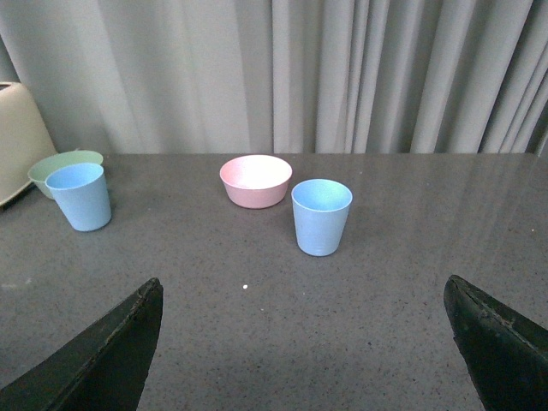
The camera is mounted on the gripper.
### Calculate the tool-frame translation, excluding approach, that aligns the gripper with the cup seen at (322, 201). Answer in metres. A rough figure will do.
right 0.06 and down 0.16

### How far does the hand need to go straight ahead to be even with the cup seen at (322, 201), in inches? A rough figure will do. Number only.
14

